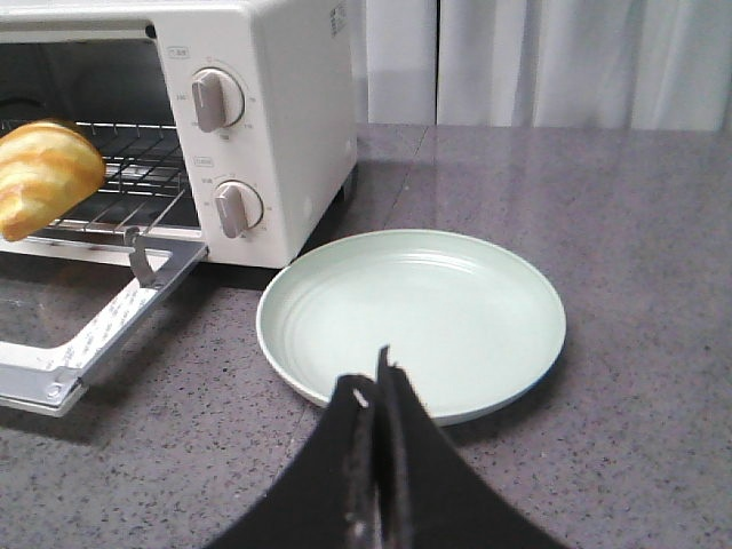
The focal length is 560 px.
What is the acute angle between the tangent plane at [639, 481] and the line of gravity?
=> 90°.
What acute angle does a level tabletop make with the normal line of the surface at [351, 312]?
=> 88°.
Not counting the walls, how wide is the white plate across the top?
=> 18.5 cm.
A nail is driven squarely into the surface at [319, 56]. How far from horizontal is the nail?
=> 0°.
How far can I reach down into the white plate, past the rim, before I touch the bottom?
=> 2.4 cm.
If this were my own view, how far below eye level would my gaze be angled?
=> 34°.
